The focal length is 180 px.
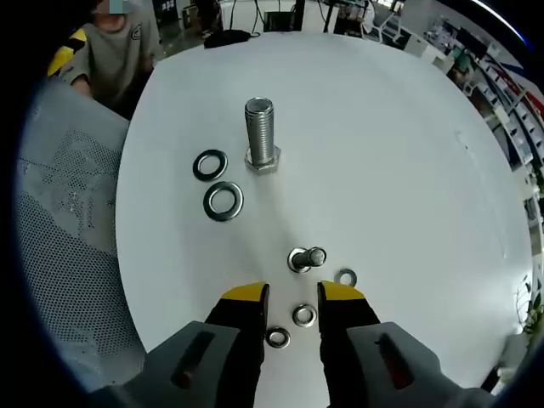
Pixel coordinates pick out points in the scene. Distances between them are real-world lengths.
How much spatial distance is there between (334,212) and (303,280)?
6.2cm

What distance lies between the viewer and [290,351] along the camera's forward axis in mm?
107

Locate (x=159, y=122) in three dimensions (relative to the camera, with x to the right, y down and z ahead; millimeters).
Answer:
(-171, -109, 178)

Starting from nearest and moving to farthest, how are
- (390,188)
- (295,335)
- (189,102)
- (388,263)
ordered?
(295,335) < (388,263) < (390,188) < (189,102)

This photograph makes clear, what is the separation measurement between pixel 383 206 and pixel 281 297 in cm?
12.3

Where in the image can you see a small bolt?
[306,258]

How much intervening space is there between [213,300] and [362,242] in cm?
13.2

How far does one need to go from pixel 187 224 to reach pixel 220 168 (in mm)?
59

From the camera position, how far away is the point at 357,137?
0.601ft

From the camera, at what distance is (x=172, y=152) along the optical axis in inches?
6.38

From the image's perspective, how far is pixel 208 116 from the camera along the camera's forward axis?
18.2cm

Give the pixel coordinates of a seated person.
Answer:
(110, 42)

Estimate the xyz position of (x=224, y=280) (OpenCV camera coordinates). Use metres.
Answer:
(-0.048, 0.060, 0.125)

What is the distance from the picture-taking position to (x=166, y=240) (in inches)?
5.14

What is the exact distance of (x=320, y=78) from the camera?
22.5cm

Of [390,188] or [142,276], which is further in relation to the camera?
[390,188]

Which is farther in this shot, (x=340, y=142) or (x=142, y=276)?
(x=340, y=142)

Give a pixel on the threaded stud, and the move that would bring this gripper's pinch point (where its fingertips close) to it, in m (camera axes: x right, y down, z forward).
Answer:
(261, 132), offset (-0.028, -0.104, -0.013)

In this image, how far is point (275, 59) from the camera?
24.3 cm

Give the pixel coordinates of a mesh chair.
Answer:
(59, 238)

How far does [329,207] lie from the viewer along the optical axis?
0.496 ft

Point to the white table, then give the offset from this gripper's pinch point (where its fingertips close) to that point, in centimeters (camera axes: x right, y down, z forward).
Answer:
(382, 153), offset (9.9, -11.3, 5.1)
